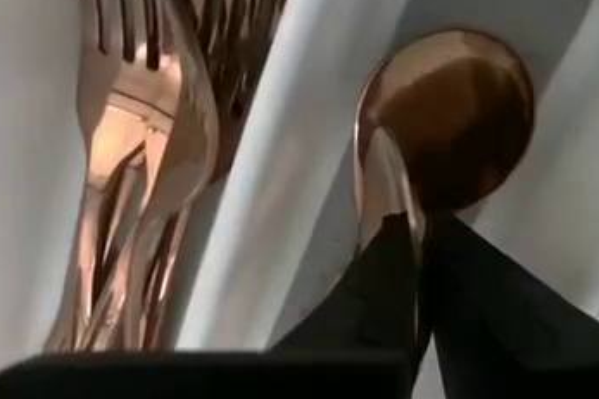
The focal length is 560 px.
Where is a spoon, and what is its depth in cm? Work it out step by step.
Location: (446, 95)
Opposite edges: (356, 123), (532, 117)
Size in the image = √((532 - 356)² + (123 - 117)²) = 176 px
True size ≈ 3.8 cm
Depth = focal length × true size / size in the image = 560 × 3.8 / 176 = 12.1 cm
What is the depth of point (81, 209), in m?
0.13
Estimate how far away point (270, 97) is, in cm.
12.0
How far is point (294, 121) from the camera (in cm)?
12.5
